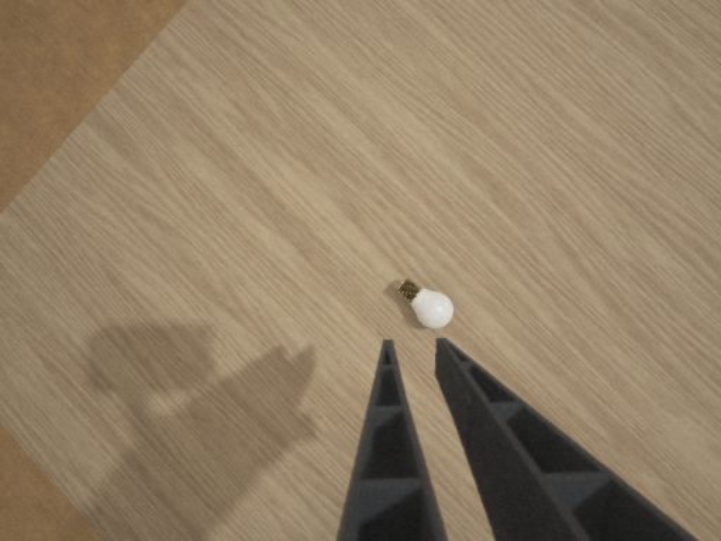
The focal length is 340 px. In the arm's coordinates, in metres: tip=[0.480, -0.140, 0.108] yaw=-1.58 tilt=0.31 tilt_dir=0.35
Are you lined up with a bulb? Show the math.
Bulb: at (427, 305)
Going straight down, the gripper lands at: (403, 315)
Offset right in the picture: about 0.016 m
Offset up in the picture: about 0.009 m
Picture right, in the arm's axes = (cos(yaw), sin(yaw)) = (cos(-1.58), sin(-1.58)) = (-0.009, -1.000)
Picture up, in the arm's axes = (-sin(yaw), cos(yaw)) = (1.000, -0.009)
Move = offset right * picture right + offset up * picture up = 0.016 * (-0.009, -1.000) + 0.009 * (1.000, -0.009) = (0.009, -0.016) m
Target = tip + move = (0.480, -0.140) + (0.009, -0.016) = (0.489, -0.156) m
Length of the move = sqrt(0.009^2 + (-0.016)^2) = 0.018 m
Lined up (within 0.02 m)? 0.018 < 0.02, so yes
